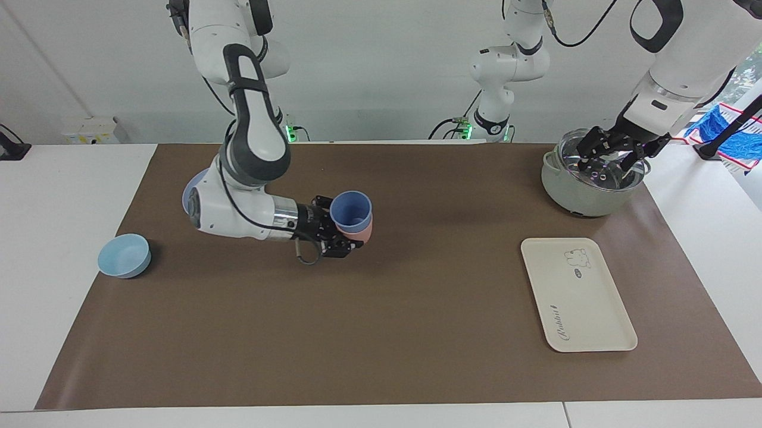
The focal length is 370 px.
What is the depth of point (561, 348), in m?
0.85
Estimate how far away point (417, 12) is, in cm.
150.3
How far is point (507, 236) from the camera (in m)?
1.04
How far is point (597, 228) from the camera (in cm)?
105.9
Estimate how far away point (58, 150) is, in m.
1.19
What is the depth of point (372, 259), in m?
0.99
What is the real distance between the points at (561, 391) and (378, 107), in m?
1.50
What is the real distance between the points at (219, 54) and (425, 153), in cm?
73.2
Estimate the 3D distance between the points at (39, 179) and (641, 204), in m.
1.84
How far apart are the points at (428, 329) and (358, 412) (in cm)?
24.1
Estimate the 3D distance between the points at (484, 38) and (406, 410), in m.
1.51
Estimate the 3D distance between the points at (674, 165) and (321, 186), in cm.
117.7
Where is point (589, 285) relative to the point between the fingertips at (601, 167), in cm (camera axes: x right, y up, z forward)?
9.3, -27.9, 20.8
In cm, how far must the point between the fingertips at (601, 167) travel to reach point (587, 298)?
36.7
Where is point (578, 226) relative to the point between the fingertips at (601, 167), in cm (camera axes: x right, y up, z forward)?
12.7, -12.9, 32.0
